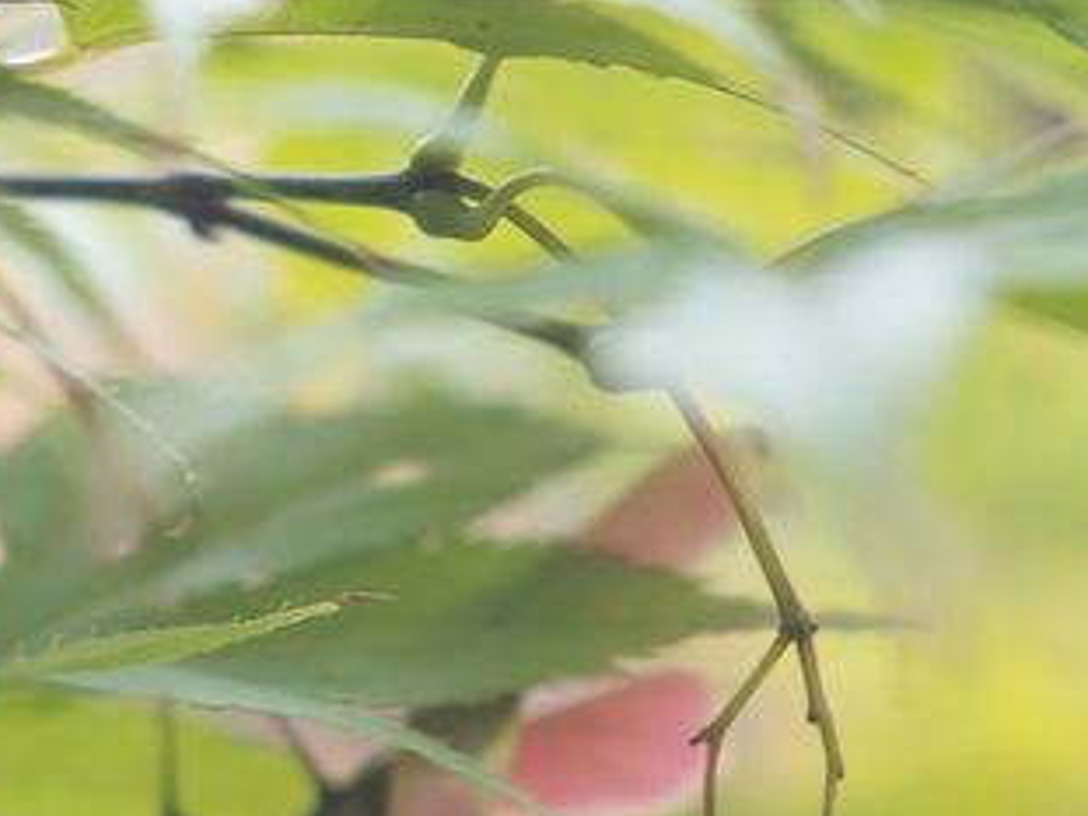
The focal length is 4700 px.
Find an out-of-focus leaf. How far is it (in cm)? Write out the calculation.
Pixel: (456, 632)
Endpoints: (85, 681), (757, 611)
Span in pixels = √((757 − 85)² + (681 − 611)²) = 676 px
True span ≈ 3.1 cm
Distance = focal length × true span ÷ span in pixels = 4700 × 3.1 ÷ 676 = 21.6 cm
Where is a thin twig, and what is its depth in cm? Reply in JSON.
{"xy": [792, 639], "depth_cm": 20.6}
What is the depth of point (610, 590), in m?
0.218
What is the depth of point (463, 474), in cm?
21.9
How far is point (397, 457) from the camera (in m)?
0.220
